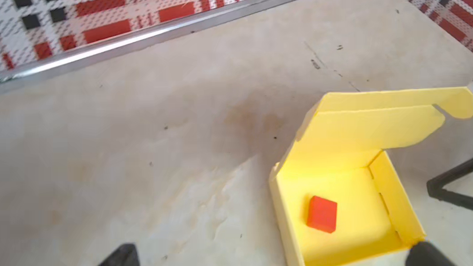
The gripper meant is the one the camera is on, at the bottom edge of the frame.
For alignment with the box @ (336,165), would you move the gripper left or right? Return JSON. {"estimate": "right"}
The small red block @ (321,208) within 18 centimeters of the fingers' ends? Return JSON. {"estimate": false}
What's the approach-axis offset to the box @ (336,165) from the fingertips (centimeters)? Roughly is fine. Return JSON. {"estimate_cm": 23}
